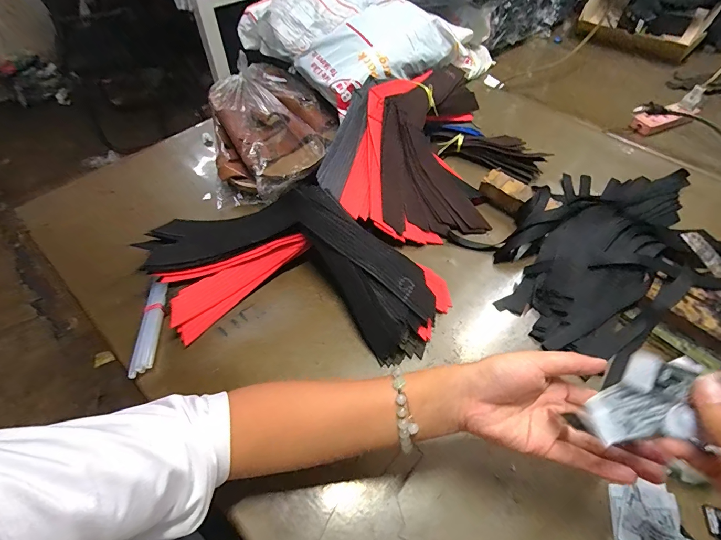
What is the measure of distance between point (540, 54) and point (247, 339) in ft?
3.678

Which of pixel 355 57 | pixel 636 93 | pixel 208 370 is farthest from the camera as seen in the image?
pixel 636 93

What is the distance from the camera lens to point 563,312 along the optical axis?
45.1 cm

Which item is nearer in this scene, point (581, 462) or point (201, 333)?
point (581, 462)

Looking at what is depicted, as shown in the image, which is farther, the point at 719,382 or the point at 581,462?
the point at 581,462

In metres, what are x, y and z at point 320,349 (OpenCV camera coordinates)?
(-0.048, 0.095, 0.442)

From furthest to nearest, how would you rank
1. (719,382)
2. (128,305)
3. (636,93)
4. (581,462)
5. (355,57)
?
(636,93), (355,57), (128,305), (581,462), (719,382)

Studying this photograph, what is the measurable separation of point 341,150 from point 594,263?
0.368 m

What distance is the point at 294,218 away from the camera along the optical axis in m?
0.466

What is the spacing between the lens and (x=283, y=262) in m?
0.486

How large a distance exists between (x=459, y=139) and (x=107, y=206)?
0.688 m

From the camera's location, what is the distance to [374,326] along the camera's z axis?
0.434 m

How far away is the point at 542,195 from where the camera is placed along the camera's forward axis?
0.525 meters

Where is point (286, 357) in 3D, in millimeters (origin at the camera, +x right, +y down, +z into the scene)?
(-89, 105, 443)

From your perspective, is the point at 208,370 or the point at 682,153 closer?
the point at 208,370

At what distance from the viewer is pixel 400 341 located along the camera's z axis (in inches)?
16.64

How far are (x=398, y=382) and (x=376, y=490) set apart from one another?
0.437 feet

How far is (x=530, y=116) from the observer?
3.381 ft

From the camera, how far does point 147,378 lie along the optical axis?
0.418 metres

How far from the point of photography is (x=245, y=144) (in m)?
0.576

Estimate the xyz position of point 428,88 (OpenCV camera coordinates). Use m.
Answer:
(0.105, -0.278, 0.566)

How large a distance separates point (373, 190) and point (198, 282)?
0.265 m

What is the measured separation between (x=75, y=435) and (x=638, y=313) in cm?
55.8
